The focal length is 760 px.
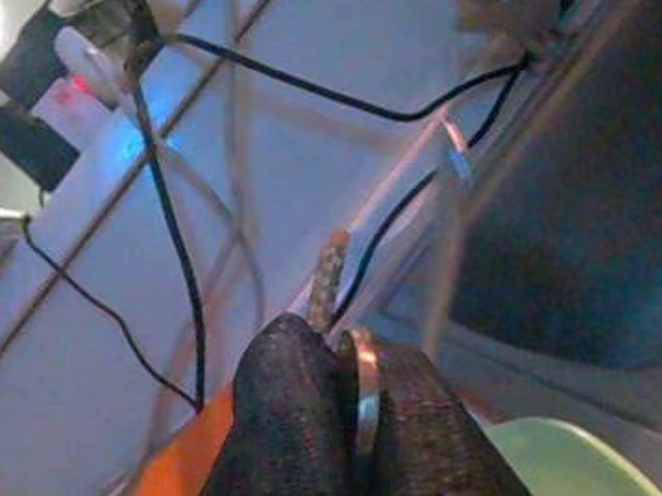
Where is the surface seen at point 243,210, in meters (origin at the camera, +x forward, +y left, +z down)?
(0.575, 0.069, -0.029)

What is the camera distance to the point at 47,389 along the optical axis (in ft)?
1.779

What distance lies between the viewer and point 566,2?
595 millimetres

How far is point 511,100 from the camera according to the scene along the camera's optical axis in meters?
0.570

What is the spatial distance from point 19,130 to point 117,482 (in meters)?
0.291

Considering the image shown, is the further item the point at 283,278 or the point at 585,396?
the point at 283,278

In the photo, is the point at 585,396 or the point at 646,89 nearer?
the point at 585,396

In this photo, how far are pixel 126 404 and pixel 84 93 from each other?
9.75 inches

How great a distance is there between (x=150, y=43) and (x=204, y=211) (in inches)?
5.06

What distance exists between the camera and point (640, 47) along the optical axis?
1.686 feet

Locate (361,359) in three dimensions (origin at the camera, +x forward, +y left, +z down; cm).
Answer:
(8.3, -0.3, 1.3)

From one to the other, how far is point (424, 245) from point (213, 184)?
0.168 meters

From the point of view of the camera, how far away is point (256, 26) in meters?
0.560

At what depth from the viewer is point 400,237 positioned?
0.569 metres

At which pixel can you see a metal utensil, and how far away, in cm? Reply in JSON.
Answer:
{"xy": [361, 402], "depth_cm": 7.7}

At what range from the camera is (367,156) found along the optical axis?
589 mm

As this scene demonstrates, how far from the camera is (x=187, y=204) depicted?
22.03 inches

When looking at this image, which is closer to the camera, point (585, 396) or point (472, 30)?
point (585, 396)
